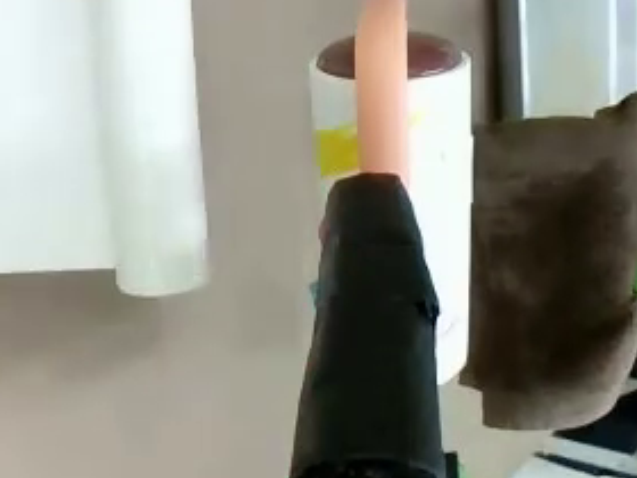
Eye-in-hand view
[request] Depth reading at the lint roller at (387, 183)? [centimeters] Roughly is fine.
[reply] Approx. 17 centimeters.
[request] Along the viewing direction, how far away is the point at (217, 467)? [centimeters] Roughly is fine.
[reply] Approx. 38 centimeters.
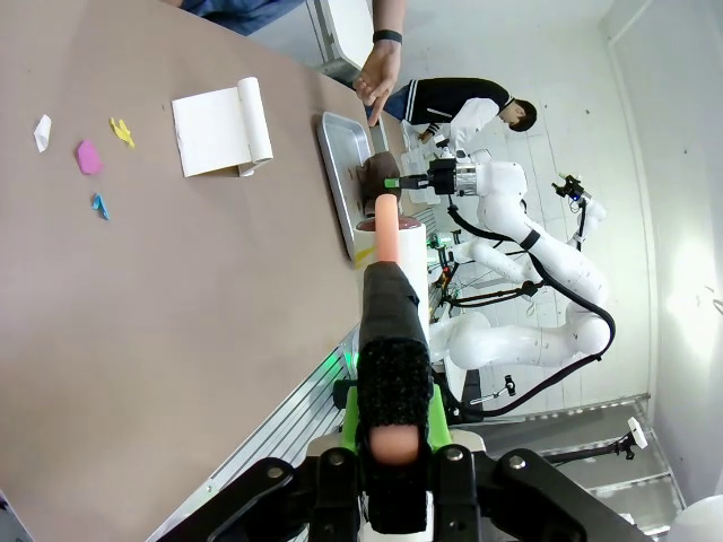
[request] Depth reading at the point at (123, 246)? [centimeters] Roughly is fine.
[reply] Approx. 36 centimeters.
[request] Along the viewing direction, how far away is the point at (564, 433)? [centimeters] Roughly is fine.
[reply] Approx. 357 centimeters.
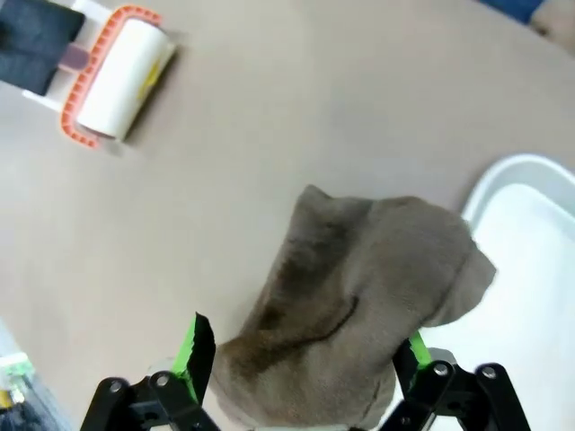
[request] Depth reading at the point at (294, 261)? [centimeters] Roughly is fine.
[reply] Approx. 22 centimeters.
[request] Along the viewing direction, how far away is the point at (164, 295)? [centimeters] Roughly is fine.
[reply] Approx. 26 centimeters.
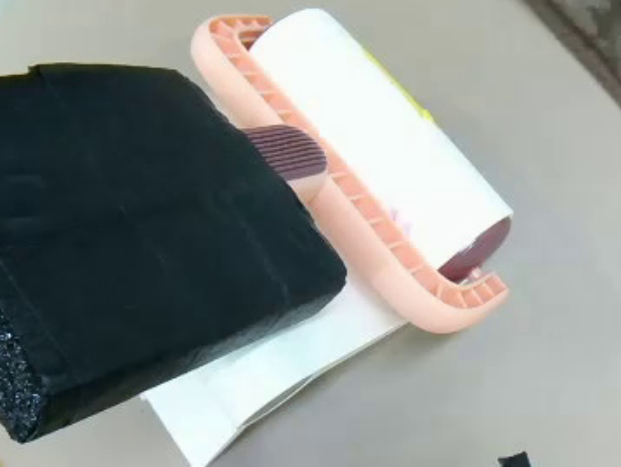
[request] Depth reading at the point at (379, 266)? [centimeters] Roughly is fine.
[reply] Approx. 18 centimeters.
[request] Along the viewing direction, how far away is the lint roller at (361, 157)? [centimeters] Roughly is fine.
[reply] Approx. 19 centimeters.
